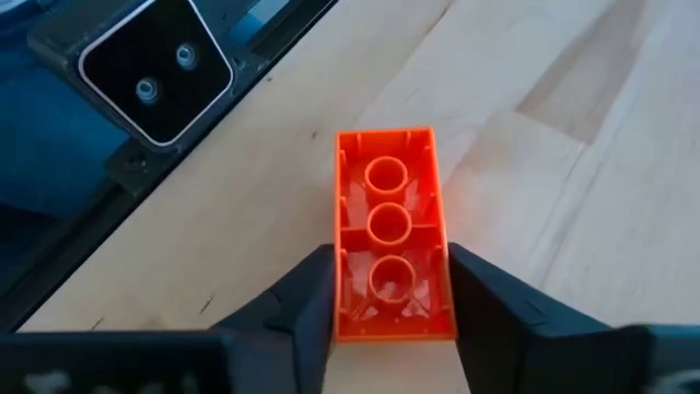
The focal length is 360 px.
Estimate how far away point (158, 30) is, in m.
0.11
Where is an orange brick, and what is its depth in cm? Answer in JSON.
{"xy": [391, 232], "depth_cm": 10.9}
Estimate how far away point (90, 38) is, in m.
0.10
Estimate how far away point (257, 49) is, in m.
0.16
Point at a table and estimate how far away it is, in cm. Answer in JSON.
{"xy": [569, 164], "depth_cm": 13.0}
